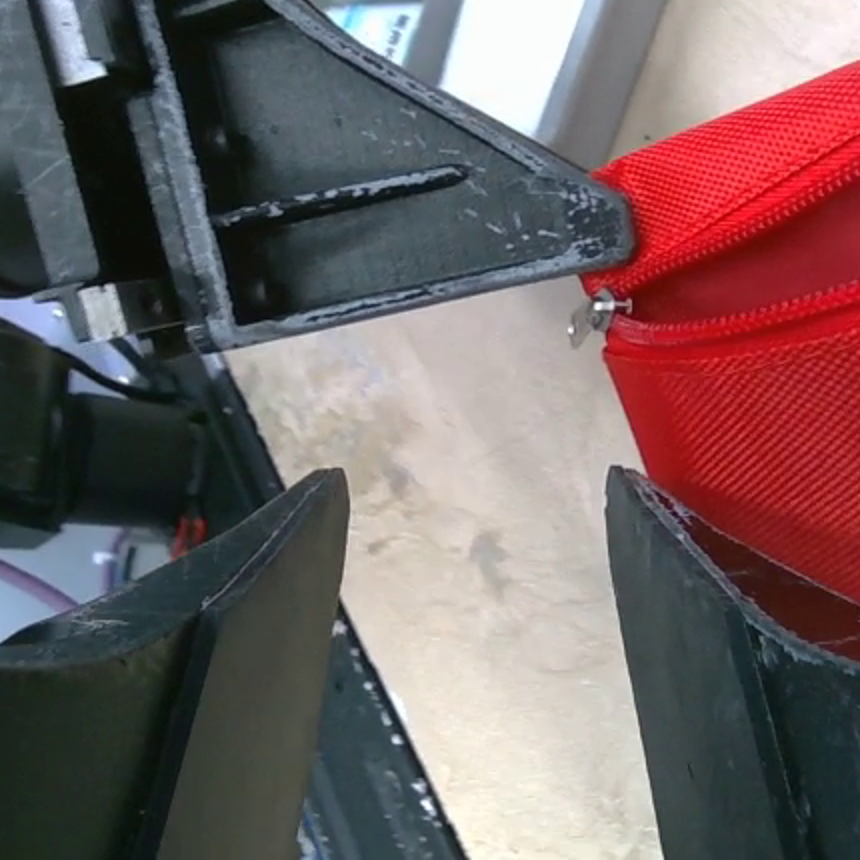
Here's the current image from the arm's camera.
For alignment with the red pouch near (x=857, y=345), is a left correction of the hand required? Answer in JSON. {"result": false}
